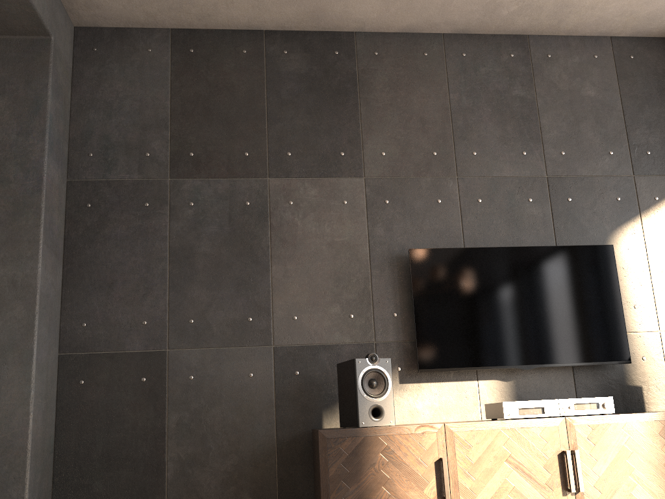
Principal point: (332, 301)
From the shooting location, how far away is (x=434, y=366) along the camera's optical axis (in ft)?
10.6

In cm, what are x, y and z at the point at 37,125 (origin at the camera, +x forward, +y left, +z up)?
(308, 158, 95)

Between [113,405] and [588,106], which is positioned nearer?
[113,405]

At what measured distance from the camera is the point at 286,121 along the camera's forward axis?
3.55m

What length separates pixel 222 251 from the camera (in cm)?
334

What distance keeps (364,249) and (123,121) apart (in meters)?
1.64

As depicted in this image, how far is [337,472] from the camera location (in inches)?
104

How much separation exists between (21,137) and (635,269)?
3.63m

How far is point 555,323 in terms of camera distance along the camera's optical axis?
335cm

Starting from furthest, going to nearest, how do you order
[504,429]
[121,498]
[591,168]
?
[591,168] → [121,498] → [504,429]

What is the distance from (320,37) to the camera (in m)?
3.69

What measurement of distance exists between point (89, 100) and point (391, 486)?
2815 mm

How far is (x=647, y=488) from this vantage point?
2.75 meters

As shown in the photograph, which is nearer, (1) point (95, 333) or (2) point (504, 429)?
(2) point (504, 429)

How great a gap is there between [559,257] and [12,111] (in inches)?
126

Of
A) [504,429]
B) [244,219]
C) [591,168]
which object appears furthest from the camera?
[591,168]

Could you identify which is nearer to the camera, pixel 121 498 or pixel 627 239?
pixel 121 498

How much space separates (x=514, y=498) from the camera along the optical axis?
8.80 feet

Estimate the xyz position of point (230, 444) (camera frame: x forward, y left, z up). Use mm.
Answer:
(3119, 553, -772)

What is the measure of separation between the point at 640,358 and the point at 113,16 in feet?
12.4

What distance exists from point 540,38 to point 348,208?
71.3 inches

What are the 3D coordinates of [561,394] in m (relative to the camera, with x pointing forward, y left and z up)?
(3.35, -1.34, -0.54)

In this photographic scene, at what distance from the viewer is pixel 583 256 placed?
3451 mm
